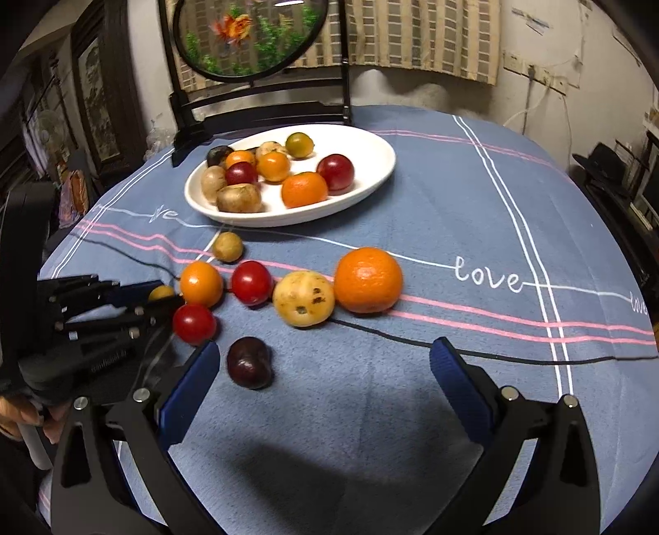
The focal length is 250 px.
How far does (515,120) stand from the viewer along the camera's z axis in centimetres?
68.1

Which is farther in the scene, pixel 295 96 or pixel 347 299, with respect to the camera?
pixel 295 96

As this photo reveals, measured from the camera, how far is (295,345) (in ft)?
0.525

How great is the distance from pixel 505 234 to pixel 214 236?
0.966 feet

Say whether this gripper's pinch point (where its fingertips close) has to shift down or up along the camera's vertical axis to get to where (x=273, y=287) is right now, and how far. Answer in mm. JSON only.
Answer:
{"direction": "up", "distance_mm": 23}

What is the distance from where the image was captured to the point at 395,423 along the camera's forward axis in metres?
0.120

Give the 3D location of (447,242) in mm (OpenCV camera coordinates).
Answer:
(107, -23, 205)

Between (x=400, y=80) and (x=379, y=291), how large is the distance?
1013 millimetres

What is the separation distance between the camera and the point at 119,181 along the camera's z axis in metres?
1.173

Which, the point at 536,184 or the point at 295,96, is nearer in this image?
the point at 536,184

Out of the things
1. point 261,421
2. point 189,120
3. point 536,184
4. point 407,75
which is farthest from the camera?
point 407,75

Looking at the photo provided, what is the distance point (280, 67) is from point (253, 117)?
4.54 inches

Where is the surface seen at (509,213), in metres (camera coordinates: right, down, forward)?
(0.200, -0.060, 0.219)

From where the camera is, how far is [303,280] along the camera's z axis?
0.153m

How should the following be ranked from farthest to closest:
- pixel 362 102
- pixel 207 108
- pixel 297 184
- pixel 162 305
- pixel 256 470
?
pixel 207 108 → pixel 362 102 → pixel 297 184 → pixel 162 305 → pixel 256 470

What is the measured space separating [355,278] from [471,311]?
92 mm

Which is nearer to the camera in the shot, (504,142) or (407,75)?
(504,142)

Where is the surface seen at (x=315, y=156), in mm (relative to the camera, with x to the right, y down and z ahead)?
(-16, -158, 332)

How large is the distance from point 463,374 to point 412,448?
69 millimetres

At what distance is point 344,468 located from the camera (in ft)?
0.344

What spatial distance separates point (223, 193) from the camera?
21.6cm

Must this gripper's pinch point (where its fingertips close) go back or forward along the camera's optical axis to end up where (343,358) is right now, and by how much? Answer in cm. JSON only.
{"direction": "forward", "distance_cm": 2.1}

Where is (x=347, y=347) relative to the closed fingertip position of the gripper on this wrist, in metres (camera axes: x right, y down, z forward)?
(0.012, 0.013, 0.026)

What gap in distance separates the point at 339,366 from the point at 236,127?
470mm

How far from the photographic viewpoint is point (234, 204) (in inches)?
8.39

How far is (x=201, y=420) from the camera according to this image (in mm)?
125

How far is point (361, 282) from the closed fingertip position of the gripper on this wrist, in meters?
0.039
